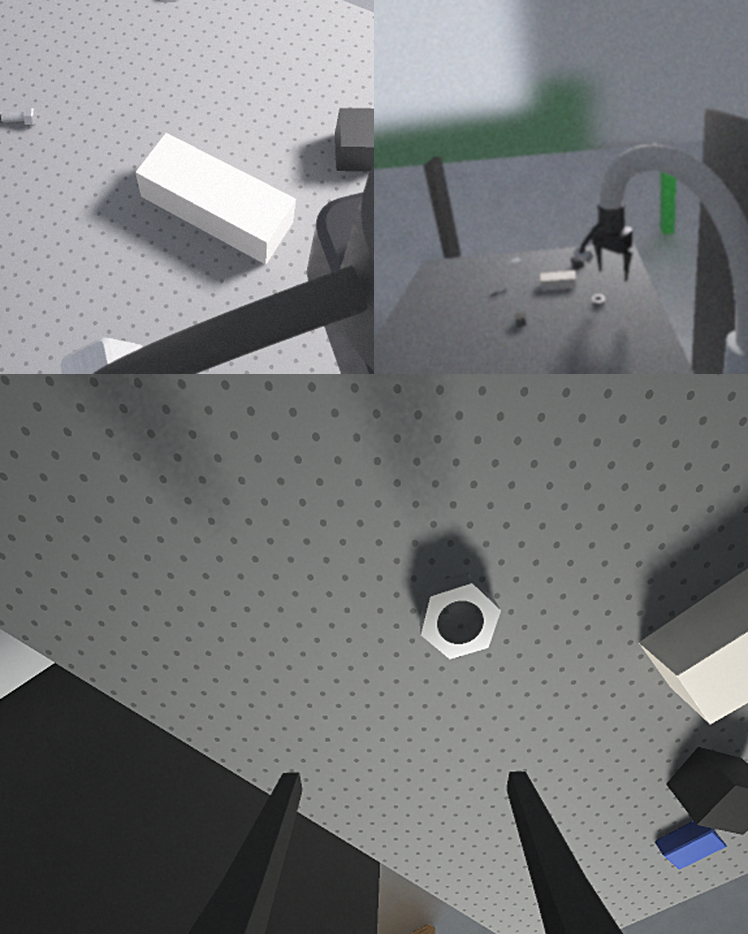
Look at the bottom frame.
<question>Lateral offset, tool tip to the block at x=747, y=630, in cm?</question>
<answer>Close to 14 cm to the right.</answer>
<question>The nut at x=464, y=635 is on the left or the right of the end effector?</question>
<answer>Right!</answer>
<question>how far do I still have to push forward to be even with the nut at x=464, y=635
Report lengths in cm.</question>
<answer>About 7 cm.</answer>
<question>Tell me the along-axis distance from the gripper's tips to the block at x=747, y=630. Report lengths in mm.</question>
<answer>Roughly 45 mm.</answer>
